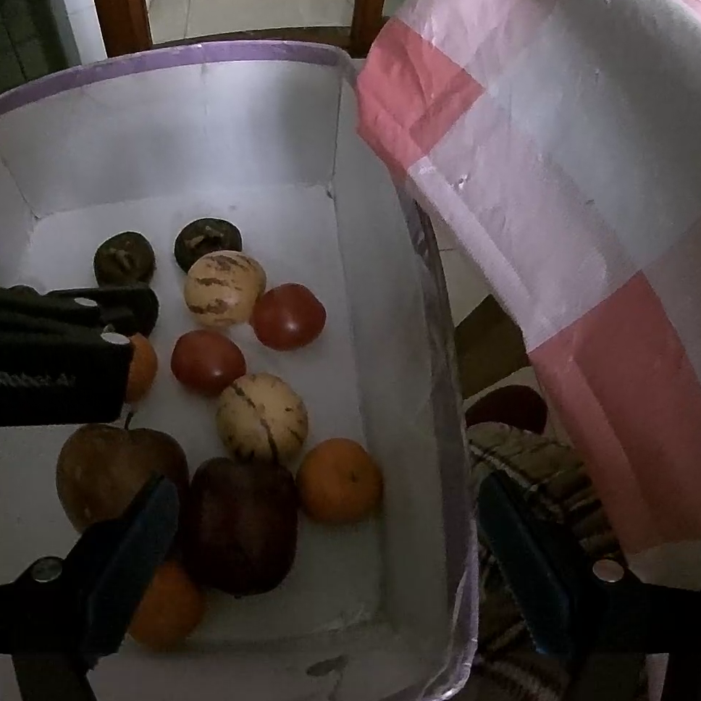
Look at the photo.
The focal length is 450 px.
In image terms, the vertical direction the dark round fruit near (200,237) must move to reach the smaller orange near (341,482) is down.
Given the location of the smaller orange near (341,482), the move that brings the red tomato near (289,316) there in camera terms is 2.6 cm right, 7.6 cm down and 3.8 cm back.
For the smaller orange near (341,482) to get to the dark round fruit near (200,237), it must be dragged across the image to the left.
